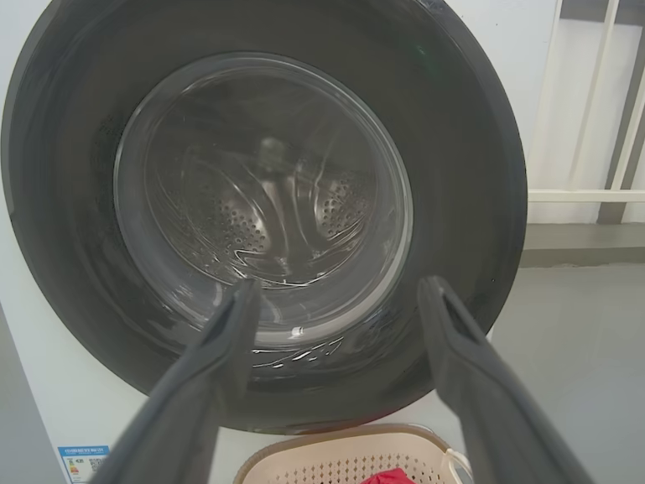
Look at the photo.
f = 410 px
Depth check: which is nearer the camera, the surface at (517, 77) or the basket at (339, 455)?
Of the surface at (517, 77) and the basket at (339, 455), nearest the camera position is the surface at (517, 77).
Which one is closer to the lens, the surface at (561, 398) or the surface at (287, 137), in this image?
In the comparison between the surface at (561, 398) and the surface at (287, 137), the closer to the camera is the surface at (287, 137).
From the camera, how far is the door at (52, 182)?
Looking through the camera, the door at (52, 182) is about 0.374 m away.
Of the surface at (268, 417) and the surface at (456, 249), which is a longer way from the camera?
Looking at the surface at (268, 417) and the surface at (456, 249), the one further back is the surface at (268, 417).
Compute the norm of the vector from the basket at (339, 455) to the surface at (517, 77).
A string stretched from the basket at (339, 455) to the surface at (517, 77) would measure 0.505 m.
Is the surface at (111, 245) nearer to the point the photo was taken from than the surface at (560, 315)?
Yes
